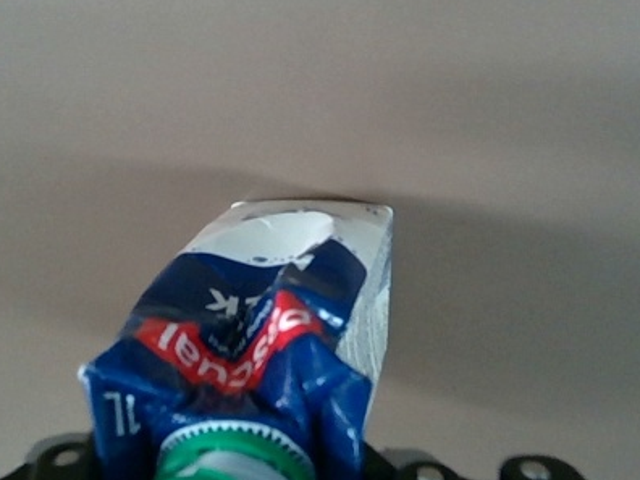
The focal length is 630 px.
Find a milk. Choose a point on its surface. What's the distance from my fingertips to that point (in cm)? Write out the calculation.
Where the fingertips would meet: at (226, 411), depth ≈ 16.4 cm
Milk: at (262, 336), depth ≈ 12.0 cm
Forward = object depth − fingertip depth = 12.0 − 16.4 = -4.4 cm
Right of the fingertips ≈ 1.0 cm
Down from the fingertips ≈ -3.0 cm
Total distance = √(forward² + right² + down²) = √((-4.4)² + 1.0² + (-3.0)²) = 5.4 cm
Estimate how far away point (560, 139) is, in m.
0.258
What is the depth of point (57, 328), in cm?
33.6
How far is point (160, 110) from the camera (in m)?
0.286
